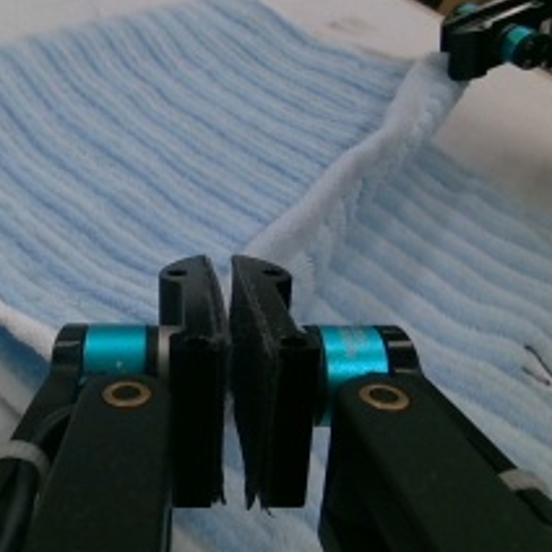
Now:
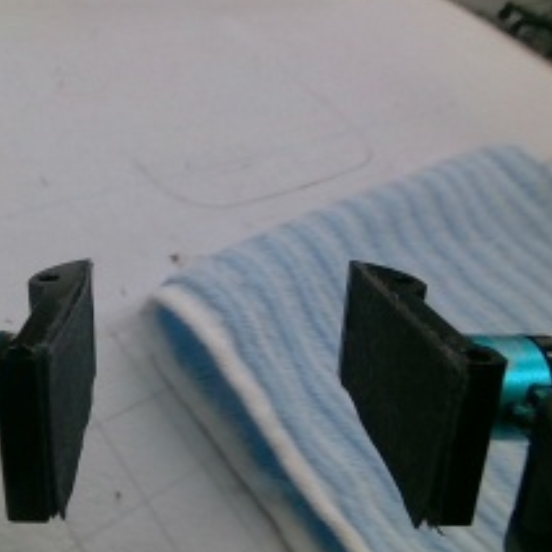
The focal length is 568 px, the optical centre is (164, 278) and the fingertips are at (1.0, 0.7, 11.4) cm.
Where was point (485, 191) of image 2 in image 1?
[195, 26]
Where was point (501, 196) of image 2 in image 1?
[213, 30]
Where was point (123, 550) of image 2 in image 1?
out of view
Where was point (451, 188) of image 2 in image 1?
[155, 24]
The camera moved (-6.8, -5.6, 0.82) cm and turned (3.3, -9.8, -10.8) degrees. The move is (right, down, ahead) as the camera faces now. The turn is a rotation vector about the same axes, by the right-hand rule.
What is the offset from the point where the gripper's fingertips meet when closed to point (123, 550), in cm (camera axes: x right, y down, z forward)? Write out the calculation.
Match in image 1: out of view, so can't triangulate
Estimated depth ~ 13.3 cm
Right of the camera = (x - centre x) * depth / focal length = (123 - 164) * 13.3 / 568 = -1.0 cm
Down from the camera = (y - centre y) * depth / focal length = (550 - 278) * 13.3 / 568 = 6.4 cm
Offset = (right, down, depth) - fingertips = (-1.0, 6.4, 13.3) - (1.0, 0.7, 11.4) = (-2.0, 5.7, 1.9) cm
If I closed now, would that point be between the fingertips? no
